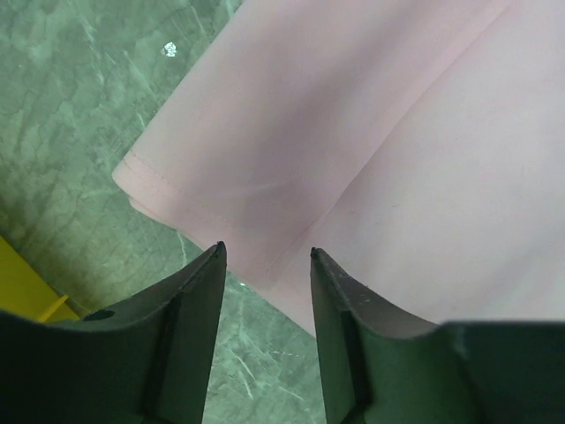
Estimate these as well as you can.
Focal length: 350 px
**Question:** What distance is the surface at column 468, row 309 from the camera at? Answer in millimetres.
**Answer:** 215 millimetres.

**Question:** Roughly how far is the surface at column 334, row 154 from the surface at column 194, row 291 in the actual scene? Answer in millimetres.
**Answer:** 111 millimetres.

**Question:** From where this photo was taken, how far away is the surface at column 194, row 291? Answer in millimetres.
**Answer:** 99 millimetres.

**Question:** If I drew a straight line from the surface at column 314, row 282 to the surface at column 468, row 309, how long would it be? Answer in millimetres.
**Answer:** 134 millimetres.

**Question:** Find the distance between the surface at column 334, row 154 and the camera. Answer in millimetres.
**Answer:** 181 millimetres.

**Question:** Depth estimate for the surface at column 43, row 196, please. Answer in millimetres.
**Answer:** 178 millimetres.

**Question:** What's the depth to the surface at column 132, row 135? Answer in millimetres.
**Answer:** 172 millimetres.

